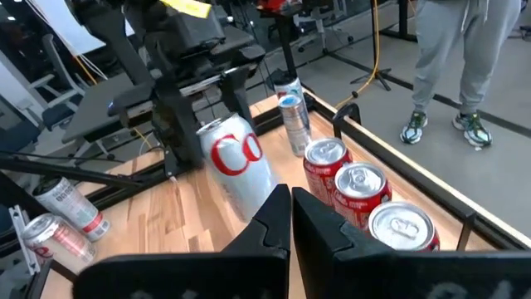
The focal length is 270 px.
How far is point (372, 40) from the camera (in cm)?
324.0
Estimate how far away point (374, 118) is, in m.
2.083
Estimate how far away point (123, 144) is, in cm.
285.3
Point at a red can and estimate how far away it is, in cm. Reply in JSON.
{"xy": [362, 192], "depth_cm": 28.5}
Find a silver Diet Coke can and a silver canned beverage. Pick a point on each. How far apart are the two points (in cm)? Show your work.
Silver Diet Coke can: at (236, 160), depth ≈ 28.3 cm
Silver canned beverage: at (56, 193), depth ≈ 50.6 cm
Difference in the image plane ≈ 38.1 cm
Depth difference = 50.6 - 28.3 = 22.3 cm
Distance = √(difference in the image plane² + depth difference²) = √(38.1² + 22.3²) = 44.1 cm
